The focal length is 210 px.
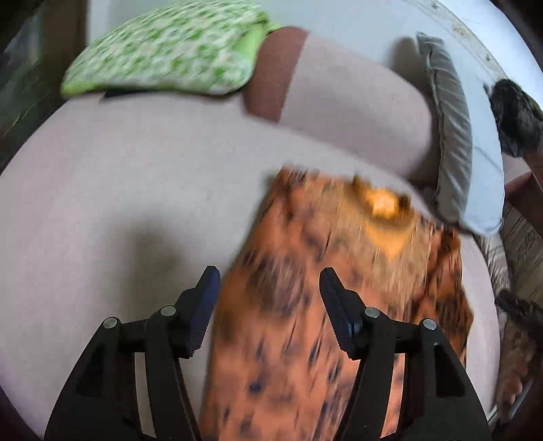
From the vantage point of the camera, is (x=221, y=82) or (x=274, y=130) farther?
(x=274, y=130)

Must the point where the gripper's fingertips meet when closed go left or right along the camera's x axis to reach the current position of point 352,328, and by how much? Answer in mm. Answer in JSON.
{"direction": "right", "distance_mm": 33}

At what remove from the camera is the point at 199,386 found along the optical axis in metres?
0.130

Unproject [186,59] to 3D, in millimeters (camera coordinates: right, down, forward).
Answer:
(-141, -281, 257)

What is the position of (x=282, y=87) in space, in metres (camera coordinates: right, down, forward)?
(0.028, -0.269, 0.354)

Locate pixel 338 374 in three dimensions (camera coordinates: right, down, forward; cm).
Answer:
(6.4, 13.9, 14.7)

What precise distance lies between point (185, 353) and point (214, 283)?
0.147 ft

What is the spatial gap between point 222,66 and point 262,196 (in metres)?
0.242

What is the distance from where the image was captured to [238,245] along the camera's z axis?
0.711 feet

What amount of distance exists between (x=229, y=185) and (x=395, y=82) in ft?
1.480

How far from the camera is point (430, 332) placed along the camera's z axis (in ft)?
0.185

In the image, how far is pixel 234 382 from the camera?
5.06 inches

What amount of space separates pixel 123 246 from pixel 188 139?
7.30 inches

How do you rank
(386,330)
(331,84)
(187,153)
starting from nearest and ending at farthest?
(386,330)
(187,153)
(331,84)

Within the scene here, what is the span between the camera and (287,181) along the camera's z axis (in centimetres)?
26.2

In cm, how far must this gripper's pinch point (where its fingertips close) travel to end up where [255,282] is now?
5.6

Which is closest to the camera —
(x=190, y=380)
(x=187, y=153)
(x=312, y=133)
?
(x=190, y=380)

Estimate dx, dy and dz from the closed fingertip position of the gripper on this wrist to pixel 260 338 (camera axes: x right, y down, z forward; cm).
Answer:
(-0.6, 5.9, 2.1)

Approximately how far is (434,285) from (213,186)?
354mm

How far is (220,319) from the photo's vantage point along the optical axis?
0.540 feet

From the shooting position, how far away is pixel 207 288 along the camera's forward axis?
9.4 centimetres

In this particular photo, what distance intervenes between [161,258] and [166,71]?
323mm

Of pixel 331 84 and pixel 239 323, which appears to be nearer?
pixel 239 323

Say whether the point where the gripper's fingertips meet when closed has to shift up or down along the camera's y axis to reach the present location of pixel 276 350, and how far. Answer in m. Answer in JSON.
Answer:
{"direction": "down", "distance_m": 0.069}

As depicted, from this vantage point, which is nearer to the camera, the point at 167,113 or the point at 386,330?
the point at 386,330

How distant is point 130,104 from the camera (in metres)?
0.289

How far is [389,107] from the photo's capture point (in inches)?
13.80
